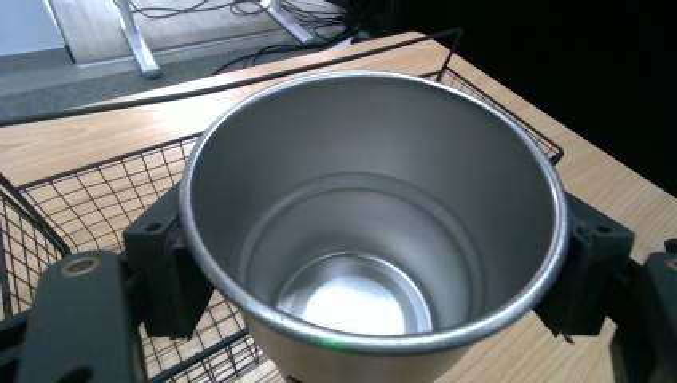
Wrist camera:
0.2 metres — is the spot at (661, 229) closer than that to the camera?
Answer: no
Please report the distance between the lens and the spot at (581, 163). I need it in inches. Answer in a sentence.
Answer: The depth of the spot at (581, 163) is 15.9 inches.
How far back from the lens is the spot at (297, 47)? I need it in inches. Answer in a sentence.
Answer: The camera is separated from the spot at (297, 47) by 66.8 inches.
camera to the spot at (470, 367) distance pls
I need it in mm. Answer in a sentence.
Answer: The distance from the camera to the spot at (470, 367) is 239 millimetres.
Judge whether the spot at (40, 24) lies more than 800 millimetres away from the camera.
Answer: yes
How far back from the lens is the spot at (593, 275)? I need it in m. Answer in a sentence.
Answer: The spot at (593, 275) is at a depth of 0.070 metres.
